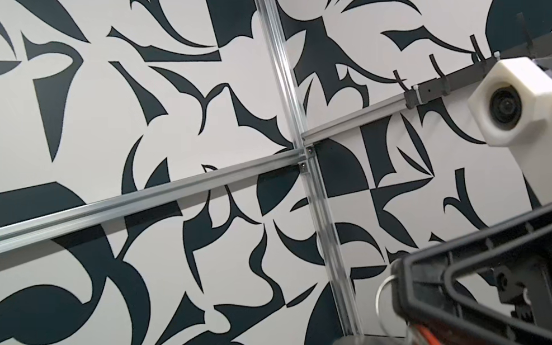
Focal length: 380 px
Prompt: Where along the depth axis is the spot at (109, 310), counting from the camera? Reply in plain English.
Response: The camera is separated from the spot at (109, 310) by 61.5 centimeters.

Prompt: Could you check if the spot at (174, 149) is closer to the camera than 50 centimeters? Write 1 for yes and 0 for no.
Response: 0

Prompt: Compute the depth of the spot at (543, 220) in camera coordinates. Reply in plain English.
Response: The spot at (543, 220) has a depth from the camera of 11.0 centimeters.

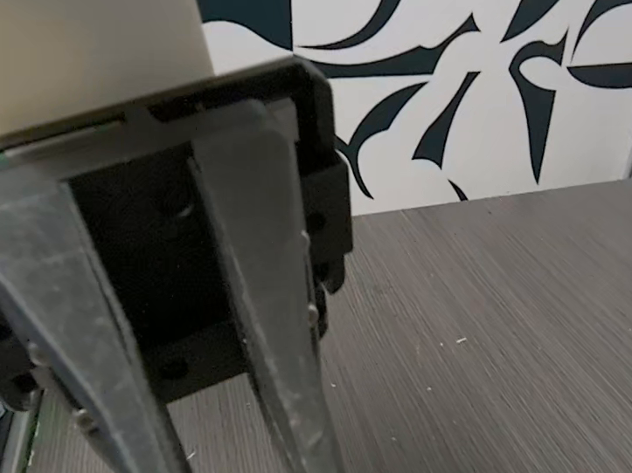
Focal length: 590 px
Prompt: Where along the depth axis is the spot at (400, 39), counting from the camera? Reply in plain English.
Response: The camera is separated from the spot at (400, 39) by 69.6 centimeters.

Prompt: Could you check if the spot at (514, 398) is closer to the camera than 60 centimeters? Write 1 for yes and 0 for no.
Response: 1

Prompt: Compute the depth of the spot at (88, 158) in camera coordinates. Reply in plain English.
Response: The spot at (88, 158) has a depth from the camera of 12.0 centimeters.

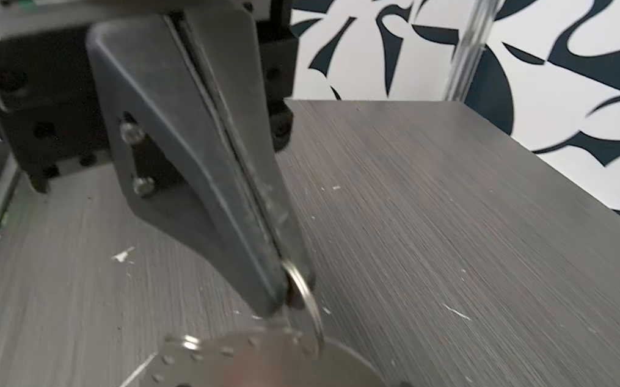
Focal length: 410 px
Prompt: Where along the depth axis is the spot at (583, 214), counting from the camera? Reply in plain English.
Response: The camera is separated from the spot at (583, 214) by 54.5 centimeters.

Prompt: Could you check if the spot at (463, 324) is closer to the camera than 20 centimeters? Write 1 for yes and 0 for no.
Response: 0

Prompt: Compute the depth of the spot at (9, 278) in camera coordinates. Reply in plain English.
Response: The spot at (9, 278) has a depth from the camera of 31.8 centimeters.

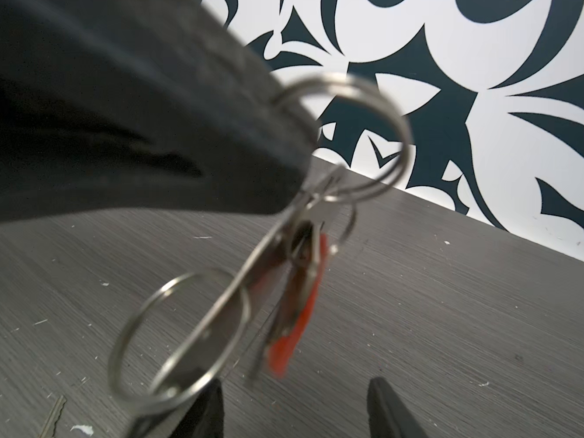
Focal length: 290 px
Prompt: Where along the depth axis is the spot at (397, 224), counting from the camera? Reply in plain English.
Response: The camera is separated from the spot at (397, 224) by 46.9 centimeters.

Prompt: Could you check if the spot at (46, 272) is closer to the camera than 50 centimeters? Write 1 for yes and 0 for no.
Response: 1

Prompt: Compute the depth of the spot at (540, 269) in camera coordinates. Reply in plain English.
Response: The spot at (540, 269) has a depth from the camera of 41.9 centimeters.

